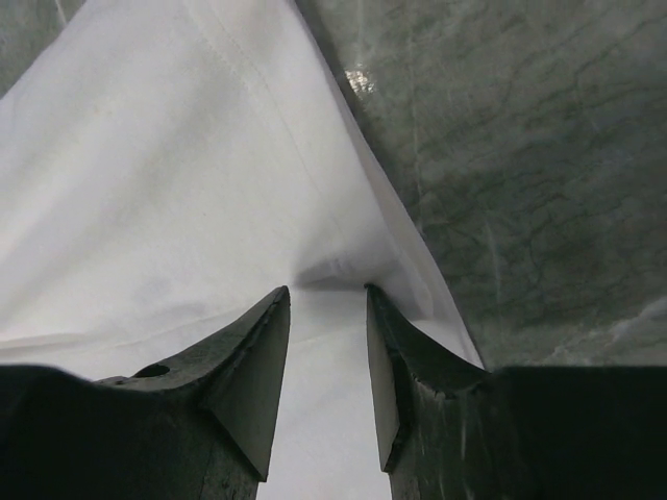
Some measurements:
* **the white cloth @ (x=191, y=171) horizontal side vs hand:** left
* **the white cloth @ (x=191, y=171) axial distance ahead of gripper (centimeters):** 3.9
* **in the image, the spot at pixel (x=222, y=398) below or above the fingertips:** below
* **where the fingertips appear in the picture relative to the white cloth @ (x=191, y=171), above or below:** below
